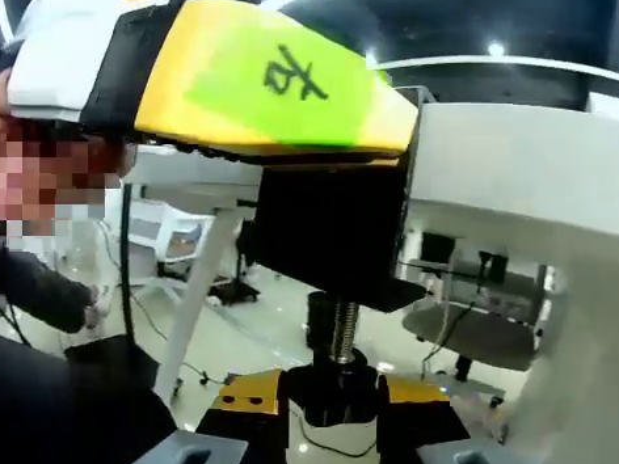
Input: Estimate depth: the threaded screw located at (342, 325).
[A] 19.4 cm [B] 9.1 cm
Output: B
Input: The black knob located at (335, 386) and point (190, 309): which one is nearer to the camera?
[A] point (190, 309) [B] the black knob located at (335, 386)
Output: B
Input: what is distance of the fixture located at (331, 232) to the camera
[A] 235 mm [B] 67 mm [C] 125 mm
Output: B
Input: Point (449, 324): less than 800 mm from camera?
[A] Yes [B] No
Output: A
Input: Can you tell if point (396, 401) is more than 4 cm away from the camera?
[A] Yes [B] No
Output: A
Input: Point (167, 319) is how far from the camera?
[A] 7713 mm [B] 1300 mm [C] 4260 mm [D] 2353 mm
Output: B
